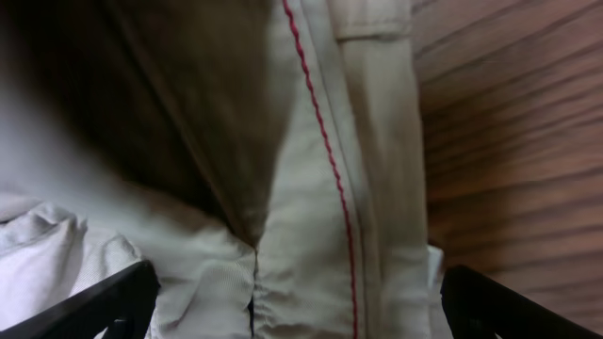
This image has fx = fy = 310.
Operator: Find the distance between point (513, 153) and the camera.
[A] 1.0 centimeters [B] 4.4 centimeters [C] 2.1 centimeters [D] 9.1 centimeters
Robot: [D] 9.1 centimeters
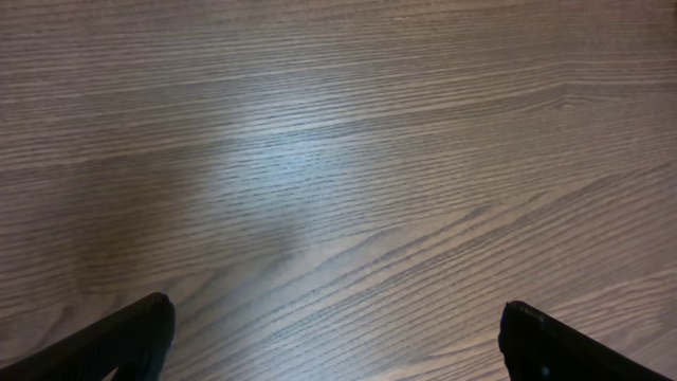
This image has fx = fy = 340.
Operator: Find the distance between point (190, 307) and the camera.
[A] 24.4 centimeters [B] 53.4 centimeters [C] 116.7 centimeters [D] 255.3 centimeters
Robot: [A] 24.4 centimeters
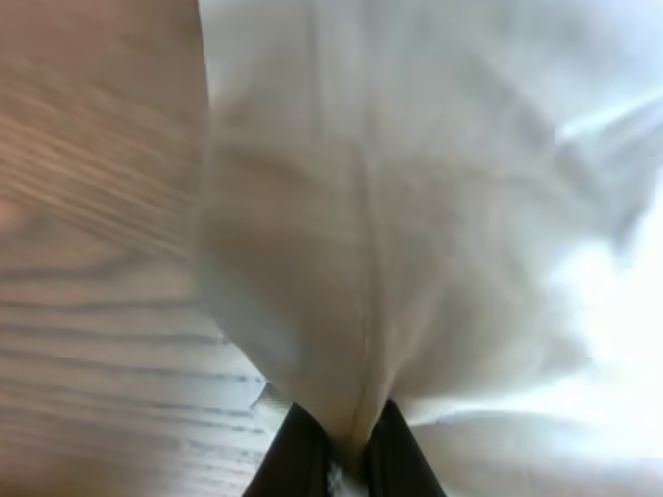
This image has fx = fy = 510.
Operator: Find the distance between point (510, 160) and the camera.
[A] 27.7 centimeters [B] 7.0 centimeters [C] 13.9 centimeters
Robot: [C] 13.9 centimeters
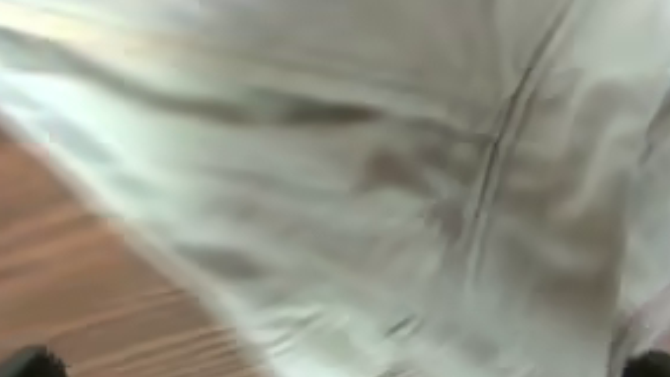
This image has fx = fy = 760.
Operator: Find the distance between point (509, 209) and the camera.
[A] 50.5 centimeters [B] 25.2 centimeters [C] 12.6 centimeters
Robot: [B] 25.2 centimeters
